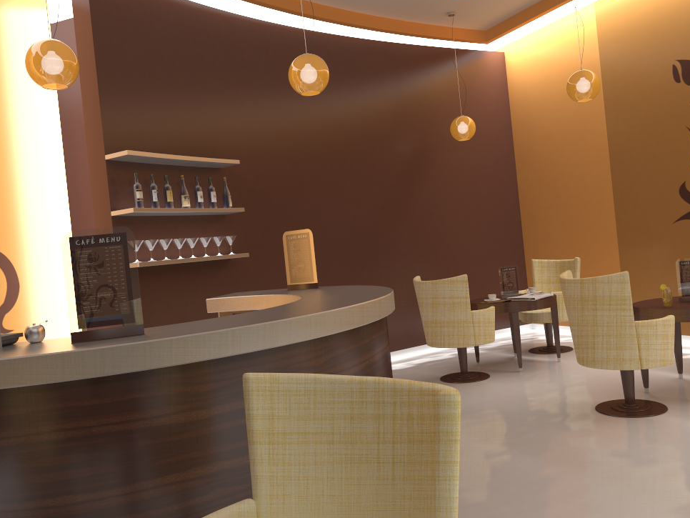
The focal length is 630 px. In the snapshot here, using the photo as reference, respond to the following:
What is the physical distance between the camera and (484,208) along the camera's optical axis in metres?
8.31

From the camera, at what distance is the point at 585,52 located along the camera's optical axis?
7.40 meters

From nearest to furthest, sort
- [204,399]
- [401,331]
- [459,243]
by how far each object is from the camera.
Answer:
1. [204,399]
2. [401,331]
3. [459,243]

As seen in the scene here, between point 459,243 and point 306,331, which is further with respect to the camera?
point 459,243

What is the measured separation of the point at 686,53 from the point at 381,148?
130 inches

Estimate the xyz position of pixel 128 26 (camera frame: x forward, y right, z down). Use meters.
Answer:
(5.28, -1.81, -1.94)

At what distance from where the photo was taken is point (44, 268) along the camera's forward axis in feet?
17.3

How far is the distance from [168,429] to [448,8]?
643cm

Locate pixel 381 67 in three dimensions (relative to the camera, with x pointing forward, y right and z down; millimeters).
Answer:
(7563, 432, -2290)

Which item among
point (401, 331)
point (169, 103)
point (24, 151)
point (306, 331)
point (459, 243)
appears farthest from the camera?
point (459, 243)

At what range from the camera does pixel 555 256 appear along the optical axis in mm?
8119

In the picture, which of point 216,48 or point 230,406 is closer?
point 230,406

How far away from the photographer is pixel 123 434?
2.19 metres

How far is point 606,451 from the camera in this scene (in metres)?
3.75

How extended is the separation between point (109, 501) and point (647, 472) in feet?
8.93

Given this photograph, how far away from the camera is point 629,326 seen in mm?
4214

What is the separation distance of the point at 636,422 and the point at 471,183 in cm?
450

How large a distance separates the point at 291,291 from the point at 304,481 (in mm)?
2519

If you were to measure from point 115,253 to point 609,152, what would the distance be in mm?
6333

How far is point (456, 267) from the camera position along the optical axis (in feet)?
26.4

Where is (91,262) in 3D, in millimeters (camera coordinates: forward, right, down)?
(2357, -943, 13)

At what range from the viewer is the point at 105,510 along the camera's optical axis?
2168 mm

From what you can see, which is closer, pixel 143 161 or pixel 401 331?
pixel 143 161
